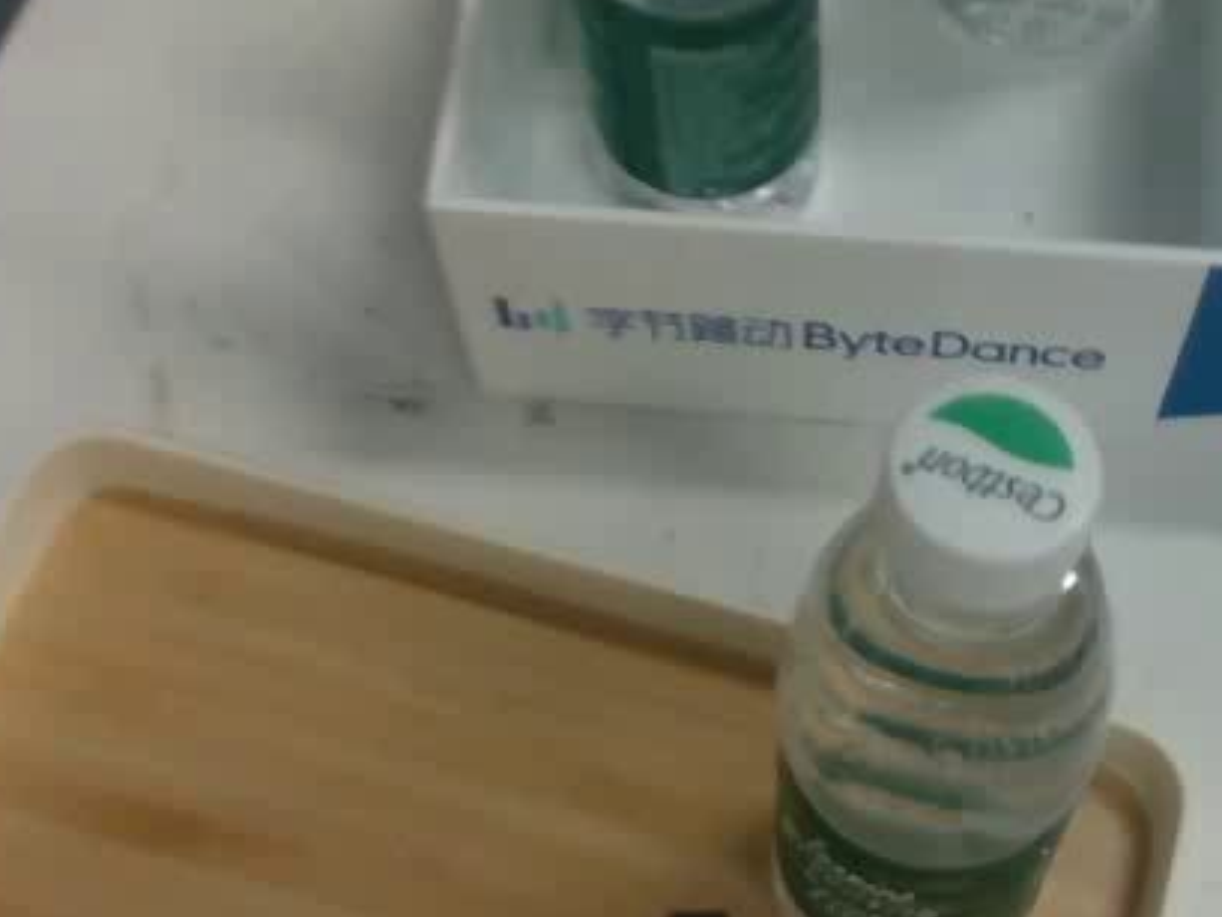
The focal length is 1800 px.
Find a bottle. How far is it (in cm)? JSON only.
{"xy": [939, 718], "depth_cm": 30.1}
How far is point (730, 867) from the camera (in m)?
0.427
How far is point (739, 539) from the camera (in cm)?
46.5
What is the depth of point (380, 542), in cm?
45.8
